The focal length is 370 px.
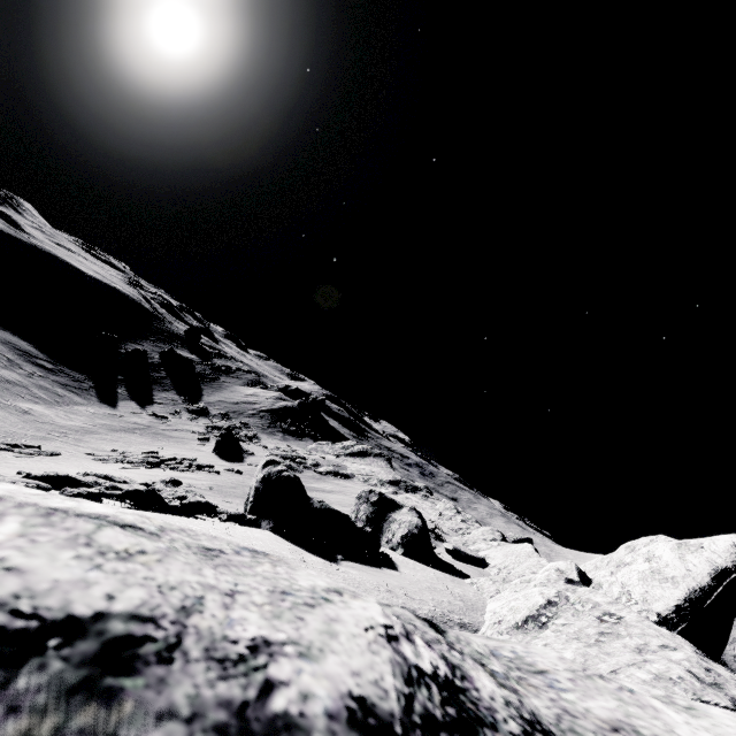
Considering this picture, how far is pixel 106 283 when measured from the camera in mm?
73938

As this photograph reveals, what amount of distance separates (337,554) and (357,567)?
0.54 metres

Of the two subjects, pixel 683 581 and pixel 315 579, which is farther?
pixel 683 581

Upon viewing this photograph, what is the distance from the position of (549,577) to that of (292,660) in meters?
5.33

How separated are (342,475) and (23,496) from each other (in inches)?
1304

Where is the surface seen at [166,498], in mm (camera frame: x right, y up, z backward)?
(-6119, -3957, -11156)

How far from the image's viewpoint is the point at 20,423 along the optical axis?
26375mm

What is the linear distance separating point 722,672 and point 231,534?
21.7 feet

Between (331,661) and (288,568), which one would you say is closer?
(331,661)

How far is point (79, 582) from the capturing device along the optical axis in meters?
0.36

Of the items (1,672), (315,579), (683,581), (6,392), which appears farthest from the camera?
(6,392)

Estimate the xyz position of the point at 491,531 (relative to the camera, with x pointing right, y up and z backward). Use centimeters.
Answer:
(698, -925, -2078)

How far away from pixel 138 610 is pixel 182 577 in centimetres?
8

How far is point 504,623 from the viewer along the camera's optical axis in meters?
4.09

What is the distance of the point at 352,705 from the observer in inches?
13.5

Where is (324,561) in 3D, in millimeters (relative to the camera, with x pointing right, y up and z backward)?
(-829, -3727, -7078)

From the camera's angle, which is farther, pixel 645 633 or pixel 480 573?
pixel 480 573

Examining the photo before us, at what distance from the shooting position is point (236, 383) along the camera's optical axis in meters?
58.4

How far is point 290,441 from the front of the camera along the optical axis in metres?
43.4

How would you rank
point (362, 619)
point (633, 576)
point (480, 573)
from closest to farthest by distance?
point (362, 619), point (633, 576), point (480, 573)

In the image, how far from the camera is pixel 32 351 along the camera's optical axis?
1618 inches

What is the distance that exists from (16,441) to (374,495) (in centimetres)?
2317

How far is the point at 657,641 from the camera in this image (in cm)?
306
